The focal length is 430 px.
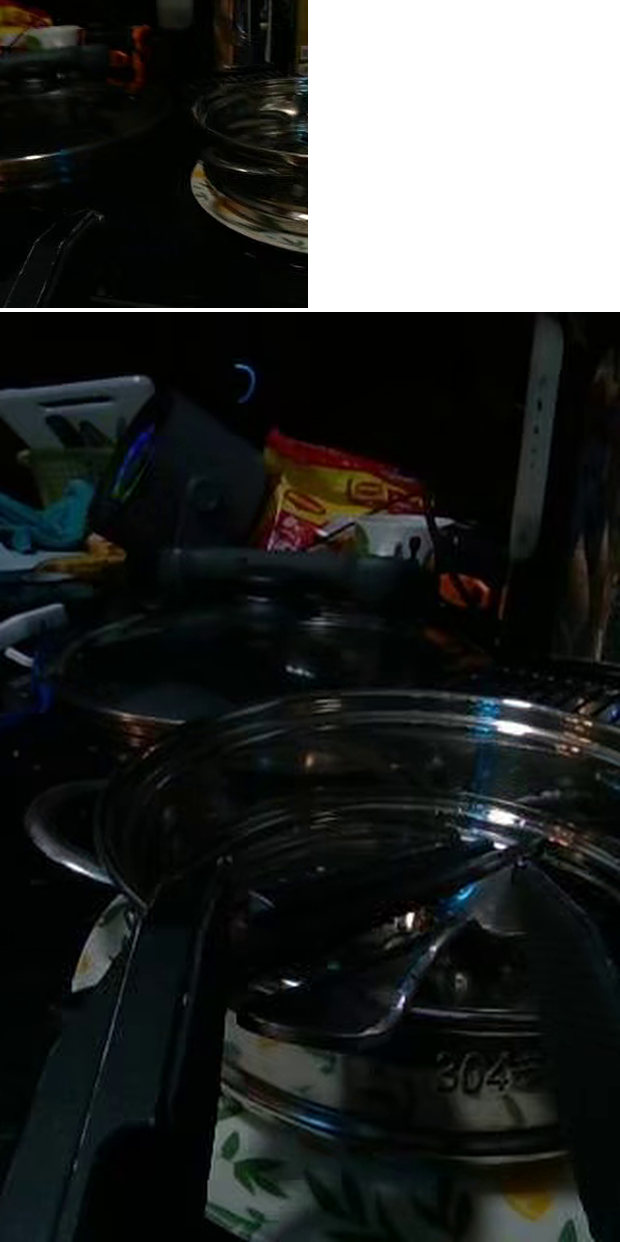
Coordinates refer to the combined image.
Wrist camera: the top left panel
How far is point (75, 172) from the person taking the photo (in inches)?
13.68

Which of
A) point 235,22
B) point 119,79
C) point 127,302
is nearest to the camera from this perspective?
point 127,302

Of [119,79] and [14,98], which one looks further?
[119,79]

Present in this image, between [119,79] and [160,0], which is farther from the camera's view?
[119,79]

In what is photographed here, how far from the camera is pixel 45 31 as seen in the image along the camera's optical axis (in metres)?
0.62

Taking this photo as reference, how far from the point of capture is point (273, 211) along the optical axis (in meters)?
0.23

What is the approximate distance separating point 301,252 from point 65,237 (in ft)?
0.50

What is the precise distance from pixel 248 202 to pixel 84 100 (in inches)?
11.60

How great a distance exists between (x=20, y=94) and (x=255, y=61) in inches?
10.07

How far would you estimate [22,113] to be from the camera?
45.9 centimetres

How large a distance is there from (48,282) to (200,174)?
0.22 meters

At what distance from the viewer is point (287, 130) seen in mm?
294

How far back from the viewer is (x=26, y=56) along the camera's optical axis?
0.49 meters

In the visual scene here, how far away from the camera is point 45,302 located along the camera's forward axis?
2.84 inches

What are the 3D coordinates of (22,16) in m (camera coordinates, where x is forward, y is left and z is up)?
(0.654, 0.192, 0.202)

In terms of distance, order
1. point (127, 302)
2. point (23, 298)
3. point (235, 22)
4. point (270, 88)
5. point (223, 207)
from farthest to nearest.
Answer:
point (235, 22), point (270, 88), point (223, 207), point (127, 302), point (23, 298)

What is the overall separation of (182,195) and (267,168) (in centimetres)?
8.1

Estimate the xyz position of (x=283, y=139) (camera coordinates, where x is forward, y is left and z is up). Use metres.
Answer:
(0.289, -0.091, 0.011)

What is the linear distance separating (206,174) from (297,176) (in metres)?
0.07

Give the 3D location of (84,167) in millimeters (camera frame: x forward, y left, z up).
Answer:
(353, 56, -12)

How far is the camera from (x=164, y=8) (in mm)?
483

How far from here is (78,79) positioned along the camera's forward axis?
50.3 cm

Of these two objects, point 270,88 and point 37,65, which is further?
point 37,65
